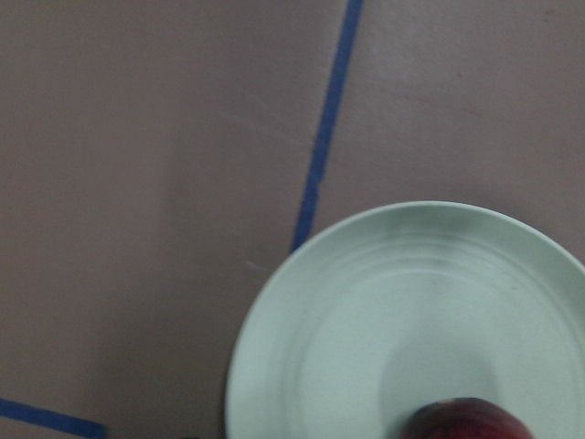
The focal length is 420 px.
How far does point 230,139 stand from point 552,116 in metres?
0.208

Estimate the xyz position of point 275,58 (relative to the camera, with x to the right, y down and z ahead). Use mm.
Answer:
(-12, -104, 274)

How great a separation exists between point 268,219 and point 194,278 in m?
0.059

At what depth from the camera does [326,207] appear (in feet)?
0.874

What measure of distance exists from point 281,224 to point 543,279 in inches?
6.16

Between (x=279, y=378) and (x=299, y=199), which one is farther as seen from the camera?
(x=299, y=199)

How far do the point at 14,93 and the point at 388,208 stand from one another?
24.7 centimetres

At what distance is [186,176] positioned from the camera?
26.7 centimetres

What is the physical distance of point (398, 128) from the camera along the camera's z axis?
0.271 metres

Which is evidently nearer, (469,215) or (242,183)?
(469,215)

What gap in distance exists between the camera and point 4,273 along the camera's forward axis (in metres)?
0.264

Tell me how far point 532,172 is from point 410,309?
119 millimetres

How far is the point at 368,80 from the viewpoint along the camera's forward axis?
0.273 metres

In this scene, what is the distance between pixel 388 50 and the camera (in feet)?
0.903

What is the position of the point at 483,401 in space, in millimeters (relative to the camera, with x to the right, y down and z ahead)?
(110, 106, 245)

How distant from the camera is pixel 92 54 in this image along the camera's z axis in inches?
10.76

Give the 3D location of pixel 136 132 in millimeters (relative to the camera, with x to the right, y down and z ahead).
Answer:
(-100, -55, 269)

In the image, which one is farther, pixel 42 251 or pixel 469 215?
pixel 42 251

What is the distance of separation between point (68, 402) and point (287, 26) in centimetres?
27.2

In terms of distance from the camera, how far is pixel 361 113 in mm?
271

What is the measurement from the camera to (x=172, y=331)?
25.9cm
